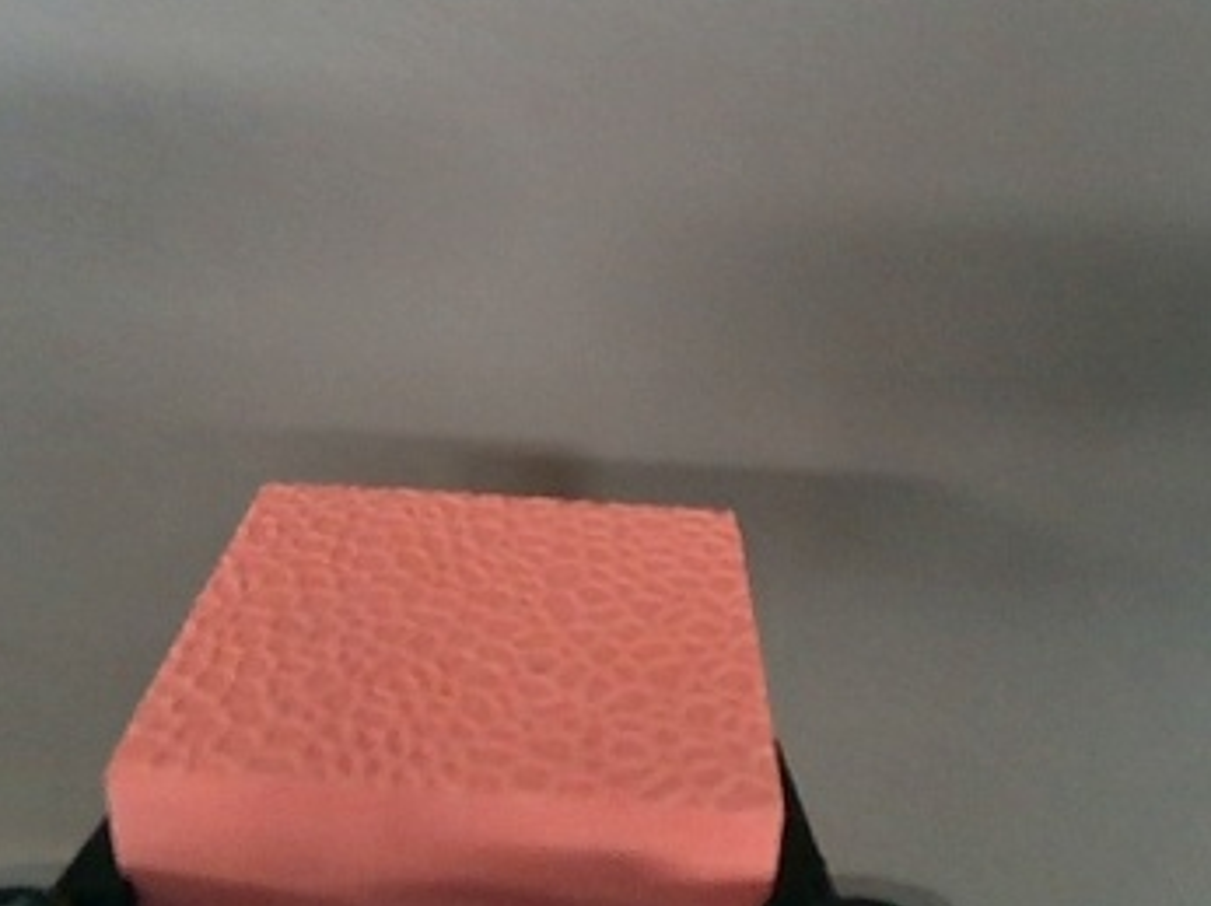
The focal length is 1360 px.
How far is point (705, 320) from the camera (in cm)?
21.2
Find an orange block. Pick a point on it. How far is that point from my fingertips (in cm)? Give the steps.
Where the fingertips would meet: at (471, 839), depth: about 16.4 cm
Orange block: at (449, 774), depth: about 11.7 cm
Ahead = object depth - fingertip depth = 11.7 - 16.4 = -4.7 cm
Right of the fingertips: about 0.1 cm
Down from the fingertips: about -2.3 cm
Straight-line distance = sqrt(ahead^2 + right^2 + down^2) = sqrt((-4.7)^2 + 0.1^2 + (-2.3)^2) = 5.2 cm
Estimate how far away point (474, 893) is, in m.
0.118
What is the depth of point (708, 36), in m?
0.201
